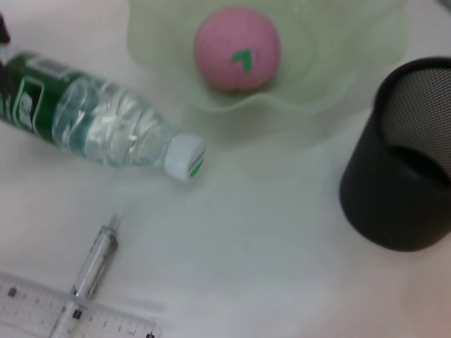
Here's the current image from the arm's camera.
- Would nudging the camera leftward bring the bottle near 88,115 closer to the middle of the view?
- Yes
- Relative to the bottle near 88,115, is the camera's pointing error a leftward one?
- No
